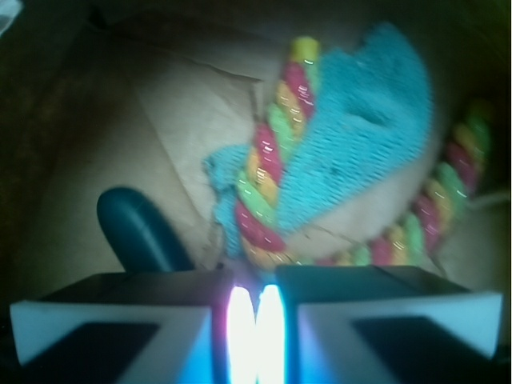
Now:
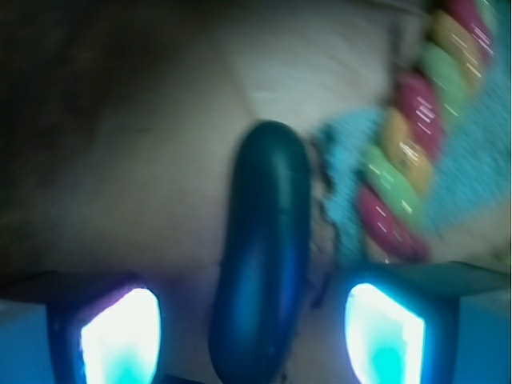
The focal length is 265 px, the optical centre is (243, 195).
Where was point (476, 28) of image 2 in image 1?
[307, 85]
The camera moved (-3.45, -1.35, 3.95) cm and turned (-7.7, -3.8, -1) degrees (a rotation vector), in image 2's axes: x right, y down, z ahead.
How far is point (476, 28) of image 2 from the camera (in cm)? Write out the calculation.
In image 1: (307, 85)
Lens distortion: too large to triangulate
Depth ≈ 7.1 cm
